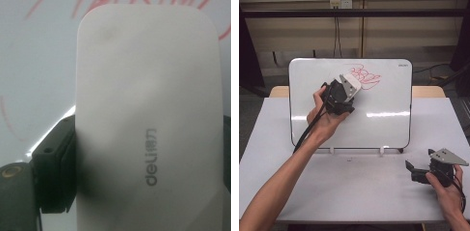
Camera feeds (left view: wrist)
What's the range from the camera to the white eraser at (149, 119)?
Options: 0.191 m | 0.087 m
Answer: 0.087 m
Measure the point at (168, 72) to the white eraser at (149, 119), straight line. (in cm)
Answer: 2.2 cm
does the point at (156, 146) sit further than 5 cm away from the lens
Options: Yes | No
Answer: Yes
